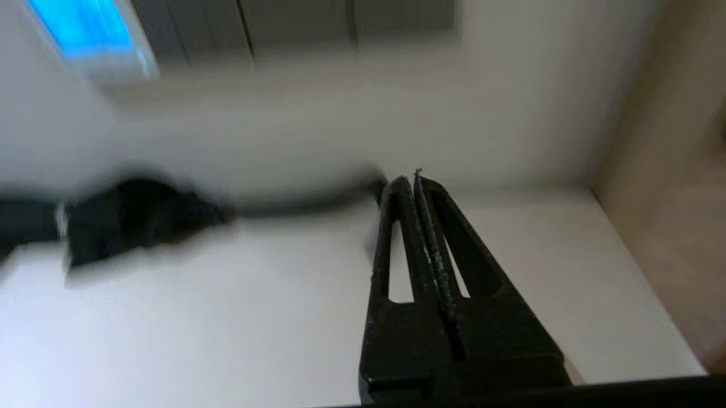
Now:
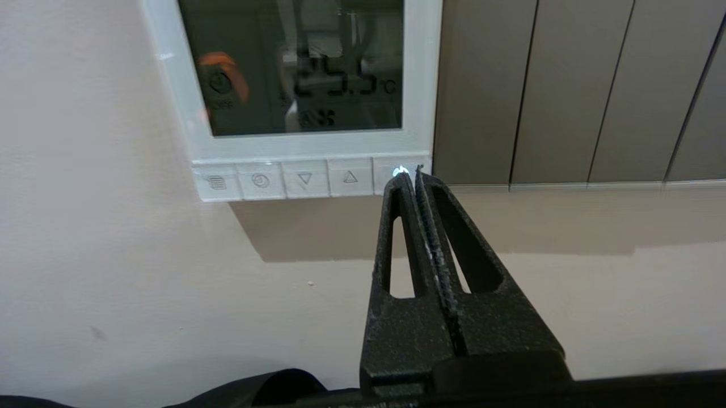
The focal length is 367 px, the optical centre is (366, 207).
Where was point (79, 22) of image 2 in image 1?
out of view
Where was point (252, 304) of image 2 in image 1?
[119, 125]
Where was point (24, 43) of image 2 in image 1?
out of view
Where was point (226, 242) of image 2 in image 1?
[94, 90]
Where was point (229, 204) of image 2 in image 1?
[87, 70]
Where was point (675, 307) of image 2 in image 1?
[331, 125]
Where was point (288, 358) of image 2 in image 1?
[151, 158]
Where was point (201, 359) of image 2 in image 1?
[109, 159]
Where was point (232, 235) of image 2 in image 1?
[95, 87]
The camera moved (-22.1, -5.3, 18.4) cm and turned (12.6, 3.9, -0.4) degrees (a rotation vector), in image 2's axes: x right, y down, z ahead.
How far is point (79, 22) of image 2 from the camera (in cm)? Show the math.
Same point in image 1: out of view, so can't triangulate
Depth ≈ 11.2 cm
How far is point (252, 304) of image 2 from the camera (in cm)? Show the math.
Same point in image 1: (119, 125)
Lens distortion: small
With the camera's turn undone = (119, 125) rotated by (-12.6, -3.9, 0.4) degrees = (88, 203)
Parallax in x = 88 - 252 = -164 px
Pixels from centre = 88 - 366 = -278 px
Depth = (focal length · move right - pixels from centre · move ahead) / parallax = (367 · (-22.1) - (-278) · 18.4) / (-164) = (-8110.7 - (-5115.2)) / (-164) = -2995.5 / (-164) = 18.3 cm
